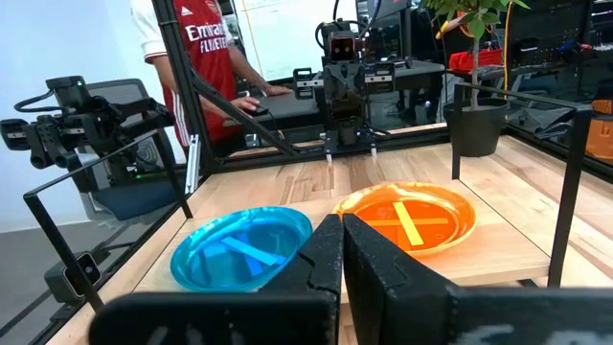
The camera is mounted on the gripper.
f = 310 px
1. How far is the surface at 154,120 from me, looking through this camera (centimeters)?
~95.4 cm.
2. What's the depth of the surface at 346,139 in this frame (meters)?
~0.757 m.
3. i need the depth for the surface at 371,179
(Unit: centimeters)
~61.1 cm.
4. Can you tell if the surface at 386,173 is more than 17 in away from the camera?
Yes.
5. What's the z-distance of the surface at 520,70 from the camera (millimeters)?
~2152 mm.
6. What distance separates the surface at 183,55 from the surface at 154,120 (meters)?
~0.336 m.
